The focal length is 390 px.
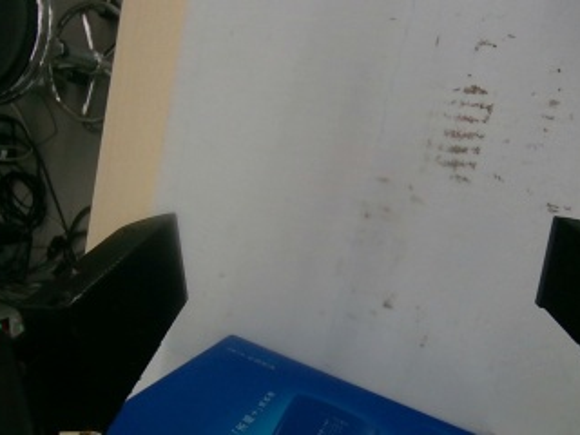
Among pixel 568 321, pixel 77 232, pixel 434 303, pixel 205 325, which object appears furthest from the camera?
pixel 77 232

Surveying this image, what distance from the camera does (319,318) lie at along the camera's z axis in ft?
1.122

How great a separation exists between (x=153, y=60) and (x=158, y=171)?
0.106 metres

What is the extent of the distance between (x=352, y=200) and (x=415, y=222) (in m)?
0.054

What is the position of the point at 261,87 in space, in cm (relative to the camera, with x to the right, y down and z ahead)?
(-2.4, -11.3, 34.6)

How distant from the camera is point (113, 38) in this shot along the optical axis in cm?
116.0

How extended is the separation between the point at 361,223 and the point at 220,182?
5.39 inches

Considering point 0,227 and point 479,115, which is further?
point 0,227

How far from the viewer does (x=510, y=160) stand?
27.7 centimetres

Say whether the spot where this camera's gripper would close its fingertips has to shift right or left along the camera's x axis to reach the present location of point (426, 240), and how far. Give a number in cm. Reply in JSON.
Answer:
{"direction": "right", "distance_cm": 9.0}

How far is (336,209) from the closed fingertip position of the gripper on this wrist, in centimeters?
21.8

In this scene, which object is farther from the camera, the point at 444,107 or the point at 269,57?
the point at 269,57

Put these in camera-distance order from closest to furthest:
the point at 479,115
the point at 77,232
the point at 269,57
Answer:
the point at 479,115
the point at 269,57
the point at 77,232

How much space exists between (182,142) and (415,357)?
11.19 inches

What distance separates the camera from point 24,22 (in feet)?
2.651

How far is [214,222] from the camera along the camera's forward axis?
1.228 feet

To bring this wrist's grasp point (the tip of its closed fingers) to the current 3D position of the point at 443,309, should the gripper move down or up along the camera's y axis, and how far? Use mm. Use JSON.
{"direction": "down", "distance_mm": 65}

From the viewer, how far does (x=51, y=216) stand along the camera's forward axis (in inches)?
55.00

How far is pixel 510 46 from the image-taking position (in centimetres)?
27.2

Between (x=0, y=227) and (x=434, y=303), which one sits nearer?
(x=434, y=303)

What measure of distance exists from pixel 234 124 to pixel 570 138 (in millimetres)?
267

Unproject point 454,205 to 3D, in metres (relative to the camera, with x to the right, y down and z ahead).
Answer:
(0.127, -0.009, 0.294)

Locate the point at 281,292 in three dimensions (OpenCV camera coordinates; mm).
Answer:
(-7, 67, 354)

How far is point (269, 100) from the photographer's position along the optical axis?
34.4 centimetres

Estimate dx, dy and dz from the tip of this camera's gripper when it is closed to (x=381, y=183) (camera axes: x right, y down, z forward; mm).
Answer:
(56, -35, 201)

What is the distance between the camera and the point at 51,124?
4.490 ft

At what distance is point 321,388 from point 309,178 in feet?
0.569
